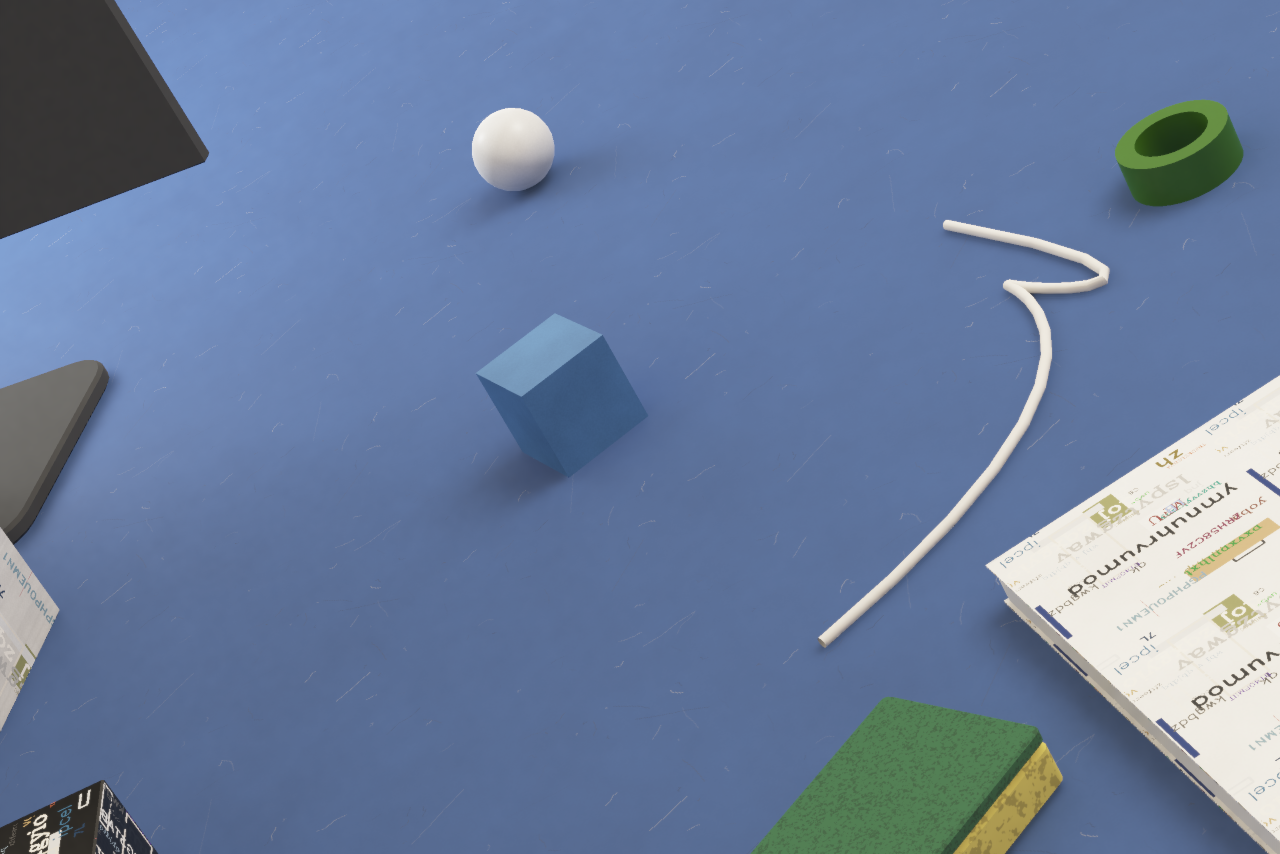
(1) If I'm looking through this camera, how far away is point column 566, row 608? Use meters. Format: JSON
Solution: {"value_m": 1.16}
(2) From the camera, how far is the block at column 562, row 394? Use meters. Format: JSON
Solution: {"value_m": 1.24}
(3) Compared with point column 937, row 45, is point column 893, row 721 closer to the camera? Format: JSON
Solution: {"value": true}
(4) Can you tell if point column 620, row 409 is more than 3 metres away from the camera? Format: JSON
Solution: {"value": false}
